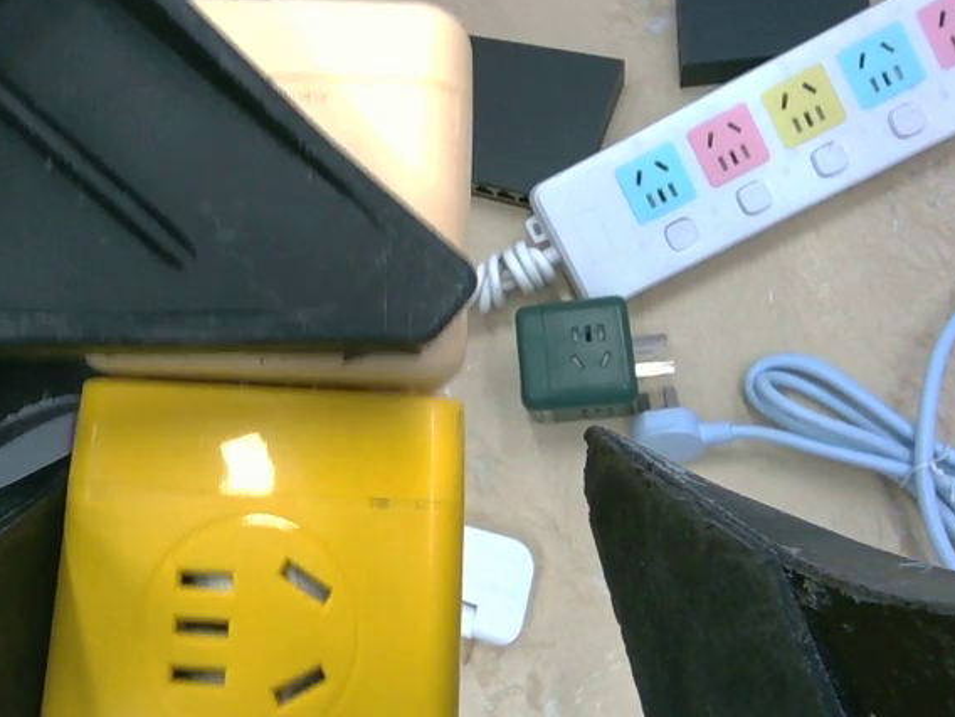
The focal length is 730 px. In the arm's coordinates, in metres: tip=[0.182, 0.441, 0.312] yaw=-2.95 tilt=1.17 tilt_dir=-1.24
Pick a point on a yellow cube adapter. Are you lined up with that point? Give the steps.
Yellow cube adapter: pixel (254, 549)
Where the gripper would land if it went straight down: (364, 452)
Error right in the picture ≈ 0.000 m
Error up in the picture ≈ -0.020 m
Picture right, in the arm's axes = (cos(yaw), sin(yaw)) = (cos(-2.95), sin(-2.95)) = (-0.982, -0.190)
Picture up, in the arm's axes = (-sin(yaw), cos(yaw)) = (0.190, -0.982)
Move = error right * picture right + error up * picture up = 0.000 * (-0.982, -0.190) + (-0.020) * (0.190, -0.982) = (-0.004, 0.020) m
New position = tip + move = (0.182, 0.441) + (-0.004, 0.020) = (0.178, 0.461) m
Distance to move = sqrt((-0.004)^2 + 0.020^2) = 0.02040 m
Lined up (within 0.02 m)? 0.02040 >= 0.02, so no
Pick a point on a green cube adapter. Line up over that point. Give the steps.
Green cube adapter: pixel (575, 354)
Where the gripper would land if it went straight down: (364, 452)
Error right in the picture ≈ 0.036 m
Error up in the picture ≈ 0.084 m
Picture right, in the arm's axes = (cos(yaw), sin(yaw)) = (cos(-2.95), sin(-2.95)) = (-0.982, -0.190)
Picture up, in the arm's axes = (-sin(yaw), cos(yaw)) = (0.190, -0.982)
Move = error right * picture right + error up * picture up = 0.036 * (-0.982, -0.190) + 0.084 * (0.190, -0.982) = (-0.019, -0.089) m
New position = tip + move = (0.182, 0.441) + (-0.019, -0.089) = (0.163, 0.352) m
Distance to move = sqrt((-0.019)^2 + (-0.089)^2) = 0.091 m
Lined up already (within 0.02 m)? 0.091 >= 0.02, so no
